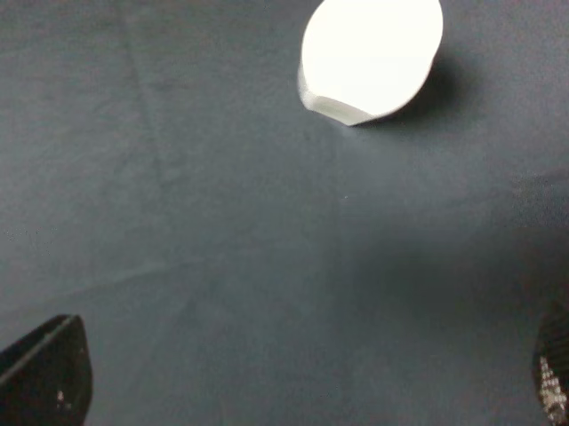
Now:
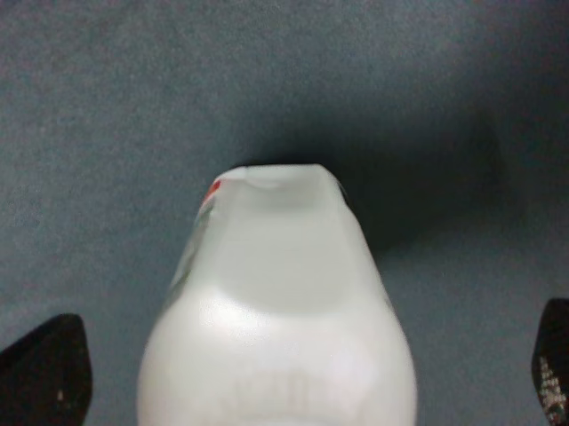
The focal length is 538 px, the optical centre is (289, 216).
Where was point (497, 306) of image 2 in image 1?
[445, 180]
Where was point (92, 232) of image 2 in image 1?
[217, 50]
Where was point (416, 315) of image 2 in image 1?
[394, 171]
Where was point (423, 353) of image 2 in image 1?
[391, 200]
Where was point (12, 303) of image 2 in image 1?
[149, 80]
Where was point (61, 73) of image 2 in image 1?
out of view
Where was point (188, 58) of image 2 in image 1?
out of view
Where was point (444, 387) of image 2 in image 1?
[398, 230]
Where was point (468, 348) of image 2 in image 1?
[420, 205]
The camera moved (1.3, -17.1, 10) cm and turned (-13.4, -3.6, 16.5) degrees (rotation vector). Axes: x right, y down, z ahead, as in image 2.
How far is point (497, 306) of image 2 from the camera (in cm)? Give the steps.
Same point in image 1: (445, 180)
Lens distortion: small
Without the rotation = (445, 180) rotated by (13.4, 3.6, -16.5) degrees = (455, -4)
Parallax in y = -4 − 306 = -310 px
Pixels from centre = -4 − 216 = -220 px
Depth = (focal length × move down − pixels from centre × move ahead) ÷ parallax = (538 × (-17.1) − (-220) × 10) ÷ (-310) = (-9199.8 − (-2200)) ÷ (-310) = -6999.8 ÷ (-310) = 22.6 cm
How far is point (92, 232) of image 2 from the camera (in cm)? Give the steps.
Same point in image 1: (217, 50)
Lens distortion: small
Without the rotation = (217, 50) rotated by (13.4, 3.6, -16.5) degrees = (178, -71)
Parallax in y = -71 − 232 = -303 px
Pixels from centre = -71 − 216 = -287 px
Depth = (focal length × move down − pixels from centre × move ahead) ÷ parallax = (538 × (-17.1) − (-287) × 10) ÷ (-303) = (-9199.8 − (-2870)) ÷ (-303) = -6329.8 ÷ (-303) = 20.9 cm
